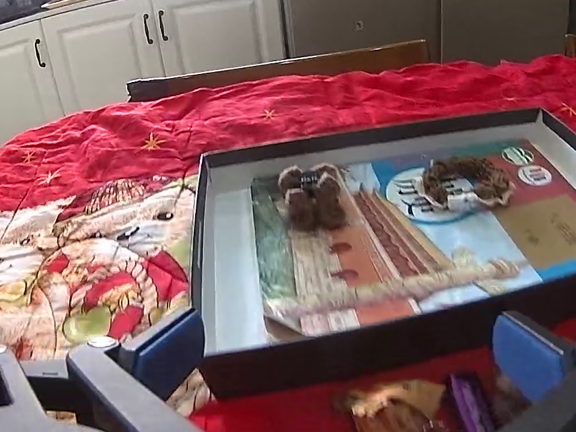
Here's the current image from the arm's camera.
farther object (the black shallow box | the brown fuzzy hair clip): the brown fuzzy hair clip
farther target (the red quilt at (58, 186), the purple lighter): the red quilt
the brown fuzzy hair clip - width: 4.1cm
